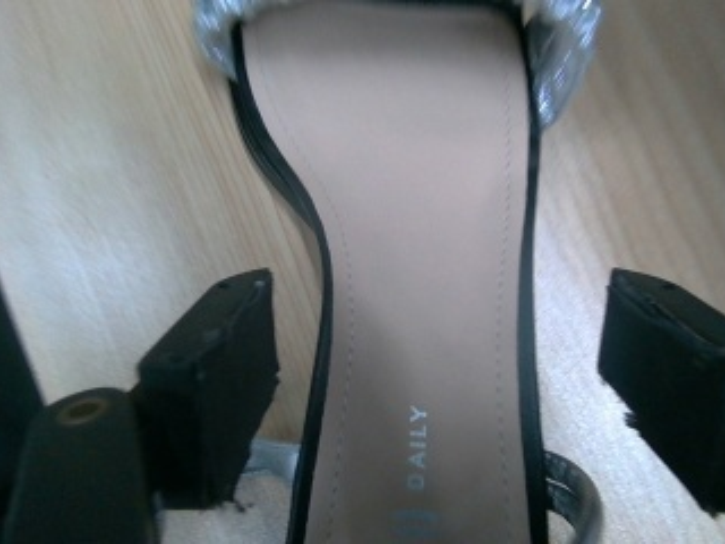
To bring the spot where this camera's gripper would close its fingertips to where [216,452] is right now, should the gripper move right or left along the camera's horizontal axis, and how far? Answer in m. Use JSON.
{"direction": "left", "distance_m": 0.037}

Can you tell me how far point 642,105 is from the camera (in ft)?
0.476

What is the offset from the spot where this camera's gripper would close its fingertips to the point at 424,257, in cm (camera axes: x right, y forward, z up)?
(0.0, 1.7, 1.0)

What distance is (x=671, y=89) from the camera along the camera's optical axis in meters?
0.145

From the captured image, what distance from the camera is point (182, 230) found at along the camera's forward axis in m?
0.152

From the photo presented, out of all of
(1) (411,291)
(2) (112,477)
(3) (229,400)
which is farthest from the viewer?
(1) (411,291)

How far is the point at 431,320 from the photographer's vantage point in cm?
12.4

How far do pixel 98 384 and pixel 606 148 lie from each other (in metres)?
0.168

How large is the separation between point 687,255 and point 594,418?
0.186 ft

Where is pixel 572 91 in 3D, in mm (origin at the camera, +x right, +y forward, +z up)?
(63, 144, 54)

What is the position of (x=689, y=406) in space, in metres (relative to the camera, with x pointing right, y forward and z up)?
(0.048, 0.068, -0.020)

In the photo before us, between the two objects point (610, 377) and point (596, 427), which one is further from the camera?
point (596, 427)

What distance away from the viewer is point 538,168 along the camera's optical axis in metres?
0.136

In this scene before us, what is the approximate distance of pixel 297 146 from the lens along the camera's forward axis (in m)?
0.140

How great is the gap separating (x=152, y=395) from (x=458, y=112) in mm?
109

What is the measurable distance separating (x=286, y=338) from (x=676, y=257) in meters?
0.120

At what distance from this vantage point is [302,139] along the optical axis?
0.140 meters

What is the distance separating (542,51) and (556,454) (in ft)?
0.387

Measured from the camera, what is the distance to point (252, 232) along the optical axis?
15.0cm

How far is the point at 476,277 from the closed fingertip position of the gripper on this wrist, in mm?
21

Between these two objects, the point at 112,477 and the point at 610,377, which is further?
the point at 610,377

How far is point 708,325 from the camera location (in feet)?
0.227

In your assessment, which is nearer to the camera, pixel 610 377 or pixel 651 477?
pixel 610 377

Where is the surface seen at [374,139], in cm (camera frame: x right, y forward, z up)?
(0.4, 13.8, 3.7)

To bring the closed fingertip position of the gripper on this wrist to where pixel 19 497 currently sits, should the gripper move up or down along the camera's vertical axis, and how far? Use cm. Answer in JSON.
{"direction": "down", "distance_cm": 1.7}

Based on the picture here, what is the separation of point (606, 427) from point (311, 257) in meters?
0.101

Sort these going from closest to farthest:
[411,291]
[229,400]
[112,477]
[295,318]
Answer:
[112,477] < [229,400] < [411,291] < [295,318]
